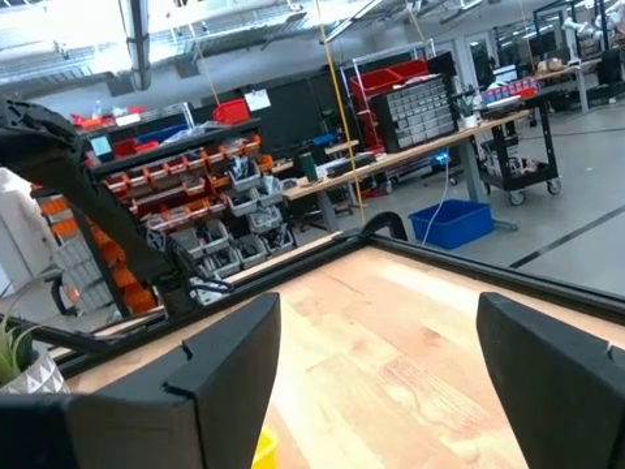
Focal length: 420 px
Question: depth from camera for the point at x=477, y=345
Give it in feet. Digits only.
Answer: 1.4

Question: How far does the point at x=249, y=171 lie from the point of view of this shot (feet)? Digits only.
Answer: 7.6

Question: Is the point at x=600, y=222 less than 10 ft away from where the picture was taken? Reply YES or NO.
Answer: YES

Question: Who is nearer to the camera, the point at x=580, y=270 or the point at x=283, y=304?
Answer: point at x=283, y=304

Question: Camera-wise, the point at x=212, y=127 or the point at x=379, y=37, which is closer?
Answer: point at x=212, y=127

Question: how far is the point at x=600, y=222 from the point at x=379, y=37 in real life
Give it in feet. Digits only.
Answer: 11.0

